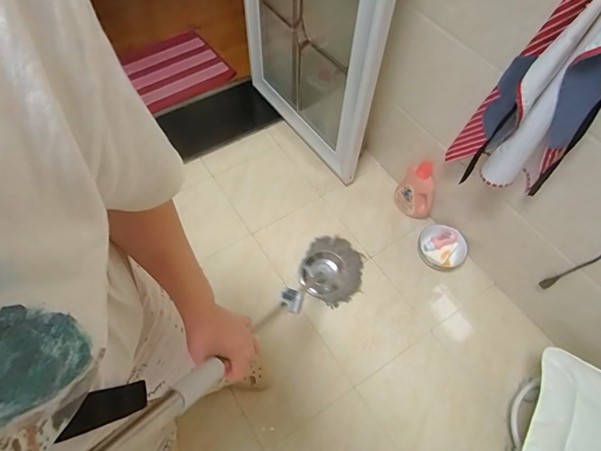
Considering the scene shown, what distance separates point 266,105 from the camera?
1.88m

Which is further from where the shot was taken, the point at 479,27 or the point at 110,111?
the point at 479,27

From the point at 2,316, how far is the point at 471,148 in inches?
42.95

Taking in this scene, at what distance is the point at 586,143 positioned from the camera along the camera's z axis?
0.88 m

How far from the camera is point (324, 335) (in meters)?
1.20

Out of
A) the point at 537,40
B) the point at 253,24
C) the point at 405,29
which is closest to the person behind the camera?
the point at 537,40

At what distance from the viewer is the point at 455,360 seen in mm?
1200

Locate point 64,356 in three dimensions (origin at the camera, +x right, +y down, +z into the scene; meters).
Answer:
(-0.141, 0.078, 0.228)

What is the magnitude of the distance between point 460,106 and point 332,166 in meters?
0.55

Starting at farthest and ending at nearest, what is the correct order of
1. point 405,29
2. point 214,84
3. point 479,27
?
point 214,84 > point 405,29 > point 479,27

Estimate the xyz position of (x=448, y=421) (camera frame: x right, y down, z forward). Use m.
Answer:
(0.422, 0.560, 1.096)

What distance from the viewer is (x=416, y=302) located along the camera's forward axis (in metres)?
1.29

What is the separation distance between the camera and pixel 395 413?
1.09m

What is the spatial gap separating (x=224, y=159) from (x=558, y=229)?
1.21 metres

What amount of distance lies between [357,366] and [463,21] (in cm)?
99.7

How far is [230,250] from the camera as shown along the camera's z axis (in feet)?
4.40

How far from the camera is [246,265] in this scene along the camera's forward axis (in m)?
1.30

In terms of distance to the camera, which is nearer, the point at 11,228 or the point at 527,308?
the point at 11,228

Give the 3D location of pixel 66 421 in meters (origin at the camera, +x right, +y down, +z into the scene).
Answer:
(-0.170, 0.142, 0.278)

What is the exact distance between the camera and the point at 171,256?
1.362ft

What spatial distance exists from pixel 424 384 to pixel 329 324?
1.094 feet

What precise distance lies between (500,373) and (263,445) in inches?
28.97

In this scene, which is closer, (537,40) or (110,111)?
(110,111)
